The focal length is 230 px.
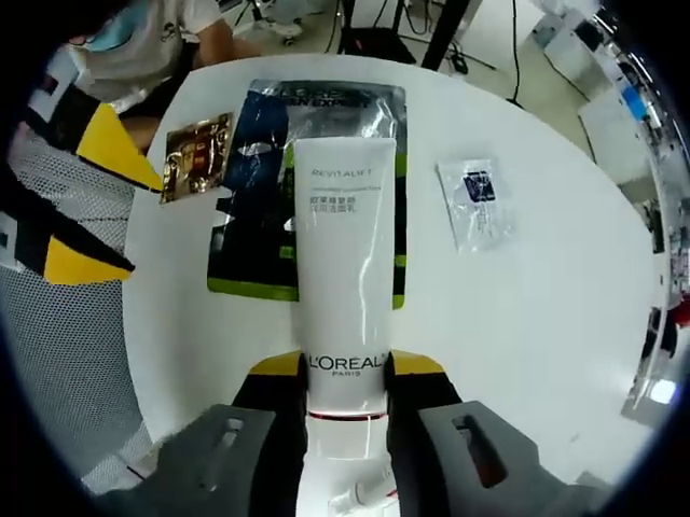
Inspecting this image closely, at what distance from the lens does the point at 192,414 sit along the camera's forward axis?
4.52 inches

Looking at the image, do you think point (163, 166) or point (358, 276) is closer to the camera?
point (358, 276)

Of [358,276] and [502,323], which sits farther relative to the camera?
[502,323]

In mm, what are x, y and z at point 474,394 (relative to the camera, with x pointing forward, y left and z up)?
(124, -94, -103)

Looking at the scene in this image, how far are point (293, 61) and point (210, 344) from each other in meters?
0.228

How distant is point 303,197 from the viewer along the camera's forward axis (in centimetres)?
11.8

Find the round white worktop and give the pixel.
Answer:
(539, 312)

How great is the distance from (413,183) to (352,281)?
0.074m

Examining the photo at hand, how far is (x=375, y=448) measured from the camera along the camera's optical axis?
0.119m

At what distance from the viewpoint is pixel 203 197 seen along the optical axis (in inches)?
5.01

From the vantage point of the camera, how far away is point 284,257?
0.408 ft

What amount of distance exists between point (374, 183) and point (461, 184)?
2.53 inches

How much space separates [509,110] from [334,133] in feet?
0.581

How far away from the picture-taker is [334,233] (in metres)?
0.111

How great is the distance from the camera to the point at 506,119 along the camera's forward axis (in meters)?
0.143

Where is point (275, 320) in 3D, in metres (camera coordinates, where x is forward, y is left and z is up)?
(0.124, 0.042, -0.038)

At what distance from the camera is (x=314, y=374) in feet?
0.320

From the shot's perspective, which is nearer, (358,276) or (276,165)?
(358,276)
